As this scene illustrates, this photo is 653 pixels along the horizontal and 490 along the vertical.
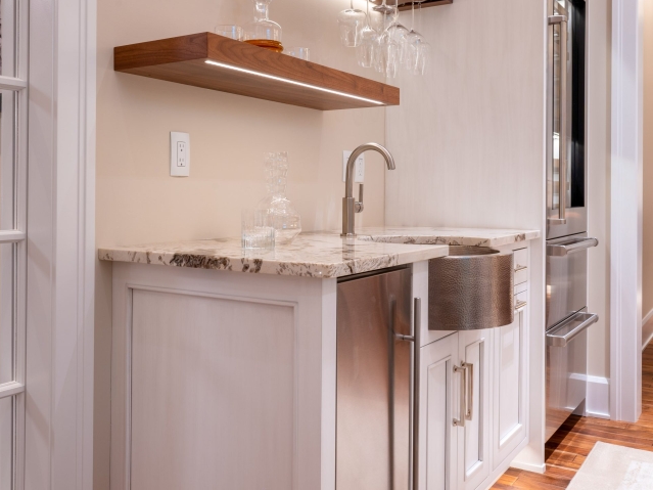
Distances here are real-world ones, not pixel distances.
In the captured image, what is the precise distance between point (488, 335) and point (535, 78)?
1024mm

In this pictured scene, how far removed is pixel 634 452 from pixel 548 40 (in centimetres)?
169

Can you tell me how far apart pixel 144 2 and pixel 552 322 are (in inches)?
75.3

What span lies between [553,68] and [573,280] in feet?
3.03

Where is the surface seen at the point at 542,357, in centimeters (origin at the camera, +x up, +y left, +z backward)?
(-44, -84, -253)

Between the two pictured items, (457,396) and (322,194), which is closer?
(457,396)

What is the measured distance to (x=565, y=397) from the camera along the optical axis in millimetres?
2810

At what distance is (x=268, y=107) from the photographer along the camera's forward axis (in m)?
2.11

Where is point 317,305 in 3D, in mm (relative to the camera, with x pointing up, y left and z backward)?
(-117, 18, -1266)

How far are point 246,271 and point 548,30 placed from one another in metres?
1.78

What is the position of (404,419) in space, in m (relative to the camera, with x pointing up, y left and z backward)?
(-0.43, -0.19, -1.59)

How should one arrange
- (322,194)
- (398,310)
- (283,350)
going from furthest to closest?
1. (322,194)
2. (398,310)
3. (283,350)

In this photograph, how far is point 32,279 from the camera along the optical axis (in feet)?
4.90

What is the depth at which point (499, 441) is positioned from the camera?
2.24 metres

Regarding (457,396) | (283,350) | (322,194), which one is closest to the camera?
(283,350)

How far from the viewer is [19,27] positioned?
1472mm

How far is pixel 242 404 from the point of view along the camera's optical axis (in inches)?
53.8

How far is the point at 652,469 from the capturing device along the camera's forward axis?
2488mm

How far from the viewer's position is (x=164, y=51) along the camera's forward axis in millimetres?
1494

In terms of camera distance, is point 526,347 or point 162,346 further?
point 526,347

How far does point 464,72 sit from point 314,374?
177cm

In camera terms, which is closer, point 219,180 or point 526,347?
point 219,180

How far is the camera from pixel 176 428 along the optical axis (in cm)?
147
